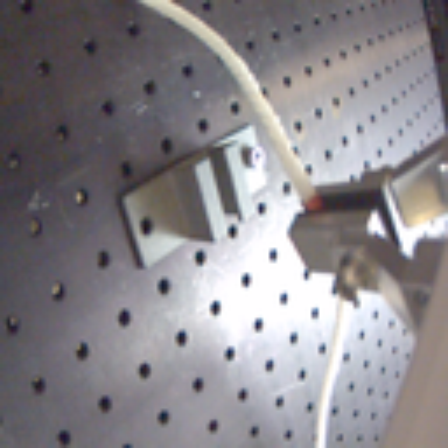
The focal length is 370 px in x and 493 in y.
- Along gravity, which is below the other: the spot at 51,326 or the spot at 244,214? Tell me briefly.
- The spot at 51,326 is lower.
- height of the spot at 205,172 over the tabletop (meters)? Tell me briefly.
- It's 0.028 meters up.
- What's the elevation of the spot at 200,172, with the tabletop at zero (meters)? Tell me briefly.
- It's 0.028 meters up.
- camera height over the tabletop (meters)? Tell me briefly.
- It's 0.169 meters up.
